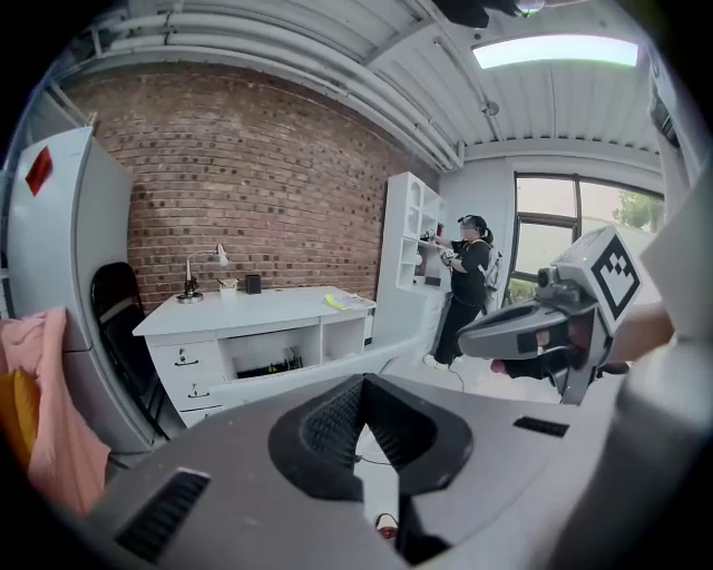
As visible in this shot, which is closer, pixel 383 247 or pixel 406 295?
pixel 406 295

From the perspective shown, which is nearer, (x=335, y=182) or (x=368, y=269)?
(x=335, y=182)

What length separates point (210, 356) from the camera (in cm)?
56.0

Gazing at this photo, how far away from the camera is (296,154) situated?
3.495ft

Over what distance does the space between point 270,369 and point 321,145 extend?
6.352ft

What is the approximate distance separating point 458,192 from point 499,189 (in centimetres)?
63.5

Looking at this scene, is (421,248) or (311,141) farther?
(421,248)

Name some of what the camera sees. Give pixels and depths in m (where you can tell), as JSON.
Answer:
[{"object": "tall white shelf", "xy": [408, 255], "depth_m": 1.720}, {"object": "white desk", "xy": [250, 313], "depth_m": 0.718}, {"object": "person", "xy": [467, 283]}]

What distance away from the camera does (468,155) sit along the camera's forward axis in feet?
6.193

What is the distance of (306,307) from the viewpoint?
88.4 centimetres

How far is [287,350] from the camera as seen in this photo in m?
1.243

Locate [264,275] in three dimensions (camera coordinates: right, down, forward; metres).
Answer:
(-0.704, -0.082, 1.142)

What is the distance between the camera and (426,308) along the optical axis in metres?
1.411

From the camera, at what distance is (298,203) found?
3.872 ft

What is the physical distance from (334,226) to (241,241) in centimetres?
76.4

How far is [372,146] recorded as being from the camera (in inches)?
57.49

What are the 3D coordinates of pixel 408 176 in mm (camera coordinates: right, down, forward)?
(464, -1068, 1426)

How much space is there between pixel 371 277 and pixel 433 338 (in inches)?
38.22
